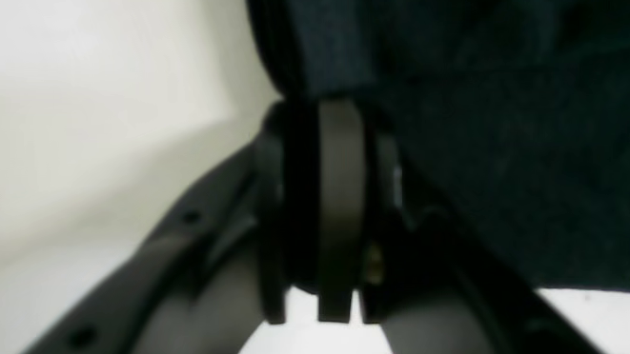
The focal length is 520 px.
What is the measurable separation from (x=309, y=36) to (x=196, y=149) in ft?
0.136

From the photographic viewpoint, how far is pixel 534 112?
11.6 cm

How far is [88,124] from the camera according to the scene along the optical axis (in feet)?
0.443

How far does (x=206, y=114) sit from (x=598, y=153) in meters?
0.093

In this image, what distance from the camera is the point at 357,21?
113 mm

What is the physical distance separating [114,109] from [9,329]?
71mm

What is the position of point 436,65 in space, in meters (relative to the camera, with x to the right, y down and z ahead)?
(0.027, -0.025, 0.115)

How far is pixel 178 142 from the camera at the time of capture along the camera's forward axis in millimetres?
131

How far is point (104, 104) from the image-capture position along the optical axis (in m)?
0.134

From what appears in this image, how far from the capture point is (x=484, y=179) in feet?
0.393

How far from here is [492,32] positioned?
112 millimetres

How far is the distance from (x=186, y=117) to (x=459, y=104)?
0.218ft

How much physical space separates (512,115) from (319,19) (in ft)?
0.159

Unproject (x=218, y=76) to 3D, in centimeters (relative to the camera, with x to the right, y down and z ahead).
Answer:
(-2.4, -2.5, 12.8)

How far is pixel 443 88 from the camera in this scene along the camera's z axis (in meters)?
0.116

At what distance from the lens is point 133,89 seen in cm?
13.2

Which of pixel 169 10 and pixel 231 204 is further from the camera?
pixel 169 10

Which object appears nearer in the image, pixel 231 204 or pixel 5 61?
pixel 231 204

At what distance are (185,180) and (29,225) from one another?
0.047 metres

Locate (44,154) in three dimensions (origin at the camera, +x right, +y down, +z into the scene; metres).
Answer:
(-0.072, -0.006, 0.138)
